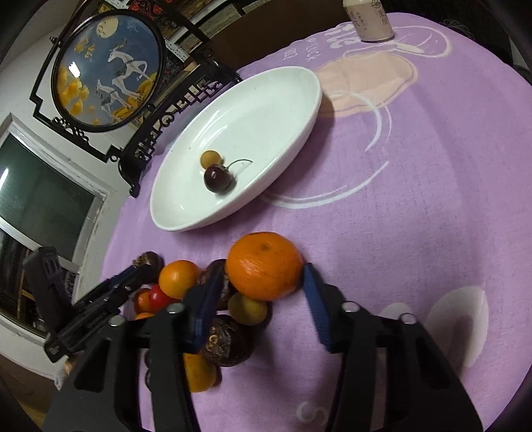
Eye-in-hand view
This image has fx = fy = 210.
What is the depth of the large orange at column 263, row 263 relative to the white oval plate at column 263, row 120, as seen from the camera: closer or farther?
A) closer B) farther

A

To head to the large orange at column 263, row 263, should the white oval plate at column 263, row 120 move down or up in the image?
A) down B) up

A

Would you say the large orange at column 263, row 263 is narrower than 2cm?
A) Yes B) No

B

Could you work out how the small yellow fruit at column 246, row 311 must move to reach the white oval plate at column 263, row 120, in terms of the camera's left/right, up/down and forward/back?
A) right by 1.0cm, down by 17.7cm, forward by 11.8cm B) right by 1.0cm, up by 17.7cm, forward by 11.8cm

B

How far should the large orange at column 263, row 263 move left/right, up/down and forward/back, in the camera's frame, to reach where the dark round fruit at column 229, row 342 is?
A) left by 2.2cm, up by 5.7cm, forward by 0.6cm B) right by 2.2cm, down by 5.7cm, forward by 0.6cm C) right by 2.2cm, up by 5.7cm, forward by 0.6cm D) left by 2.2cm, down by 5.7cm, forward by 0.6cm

D

